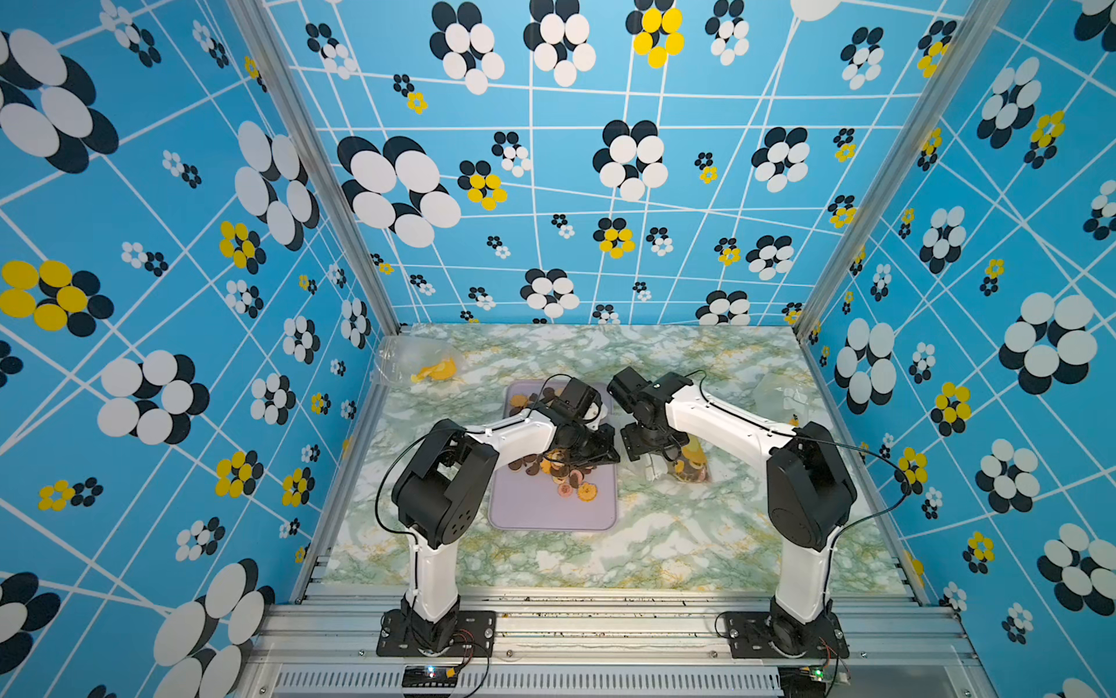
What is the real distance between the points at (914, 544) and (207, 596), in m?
1.276
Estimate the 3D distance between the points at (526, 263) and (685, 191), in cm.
41.9
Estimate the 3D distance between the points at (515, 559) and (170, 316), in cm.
67.6
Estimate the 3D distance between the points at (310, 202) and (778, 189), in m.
1.009
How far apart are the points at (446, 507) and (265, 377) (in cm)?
49.8
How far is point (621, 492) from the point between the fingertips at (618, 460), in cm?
7.1
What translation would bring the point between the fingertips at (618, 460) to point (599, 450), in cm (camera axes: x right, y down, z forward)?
-4.6, -3.8, -8.6
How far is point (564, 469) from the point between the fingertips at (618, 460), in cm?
11.9
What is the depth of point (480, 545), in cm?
85.4
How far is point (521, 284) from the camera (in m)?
1.166
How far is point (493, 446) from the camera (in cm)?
54.9
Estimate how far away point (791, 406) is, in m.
0.971
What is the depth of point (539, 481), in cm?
93.3
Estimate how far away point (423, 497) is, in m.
0.513
